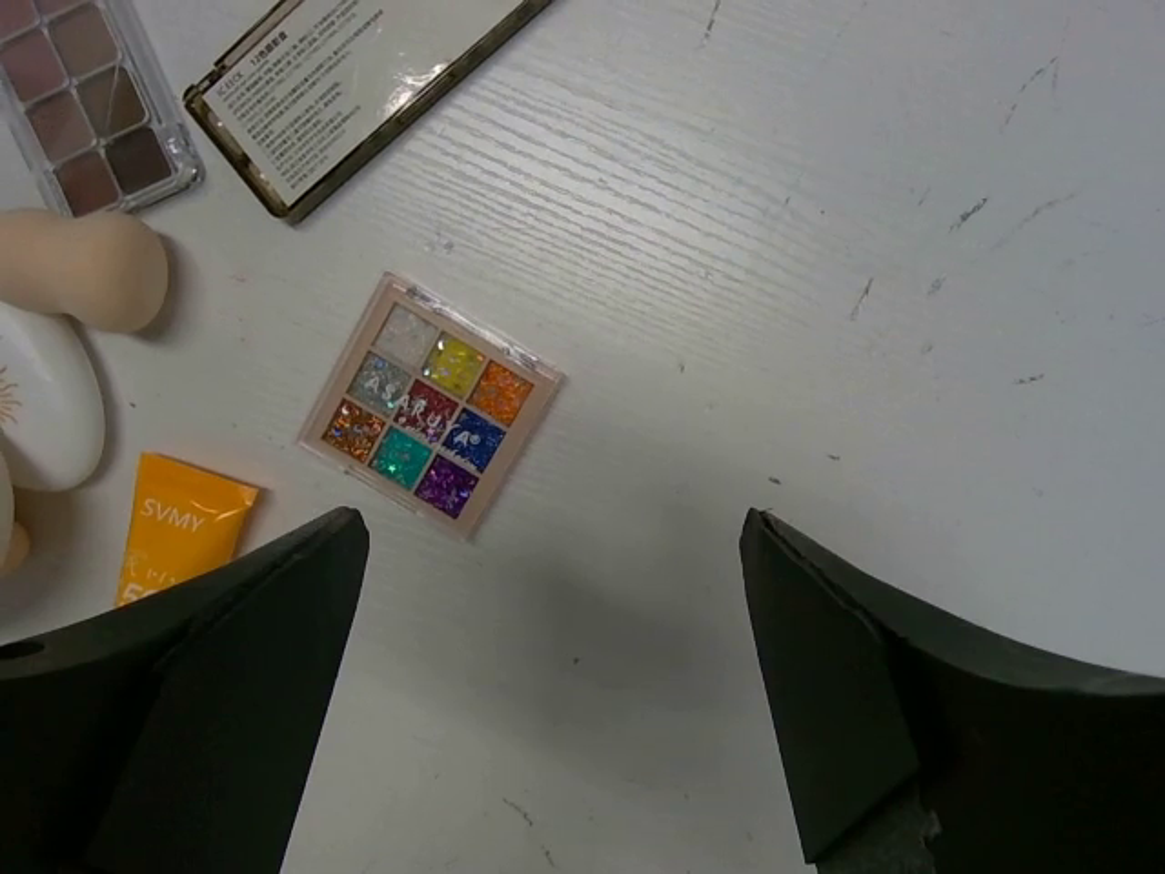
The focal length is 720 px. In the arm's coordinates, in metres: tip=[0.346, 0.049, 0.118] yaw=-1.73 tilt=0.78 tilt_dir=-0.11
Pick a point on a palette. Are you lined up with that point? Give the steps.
Palette: pixel (430, 405)
Where the gripper would land if lowered straight down: (581, 461)
Offset right in the image ≈ -0.053 m
Offset up in the image ≈ 0.020 m
Image right, in the arm's axes = (cos(yaw), sin(yaw)) = (cos(-1.73), sin(-1.73)) = (-0.159, -0.987)
Image up, in the arm's axes = (-sin(yaw), cos(yaw)) = (0.987, -0.159)
Move = offset right × image right + offset up × image up = -0.053 × (-0.159, -0.987) + 0.020 × (0.987, -0.159) = (0.028, 0.049) m
Goal = tip + move = (0.346, 0.049) + (0.028, 0.049) = (0.374, 0.098) m
Distance to move = √(0.028² + 0.049²) = 0.056 m
Lined up (within 0.02 m)? 0.056 ≥ 0.02, so no
